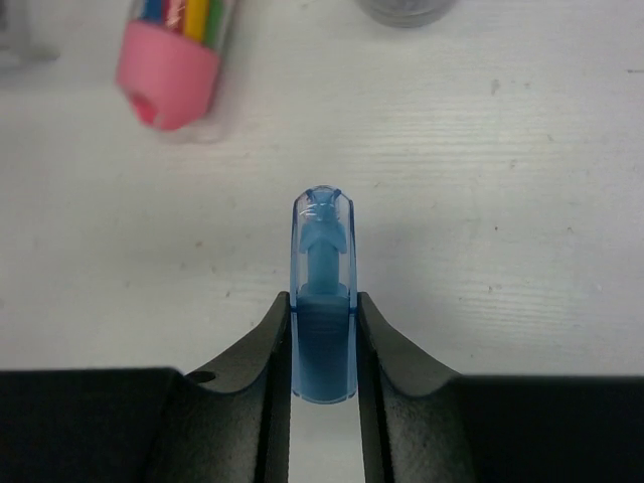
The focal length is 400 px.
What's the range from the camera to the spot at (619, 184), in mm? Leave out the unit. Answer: 184
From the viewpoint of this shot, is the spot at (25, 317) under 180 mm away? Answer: No.
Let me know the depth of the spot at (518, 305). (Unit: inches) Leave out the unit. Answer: 7.7
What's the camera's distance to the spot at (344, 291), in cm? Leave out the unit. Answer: 13.5
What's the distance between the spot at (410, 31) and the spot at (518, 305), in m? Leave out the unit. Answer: 0.144
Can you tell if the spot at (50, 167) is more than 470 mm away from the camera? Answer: No.
